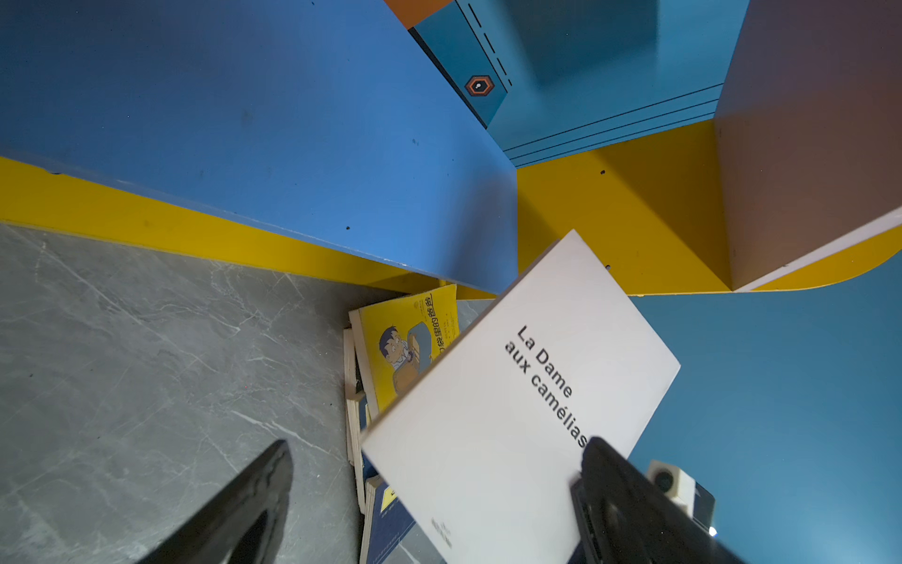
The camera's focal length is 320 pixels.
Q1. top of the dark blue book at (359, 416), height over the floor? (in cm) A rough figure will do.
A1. 3 cm

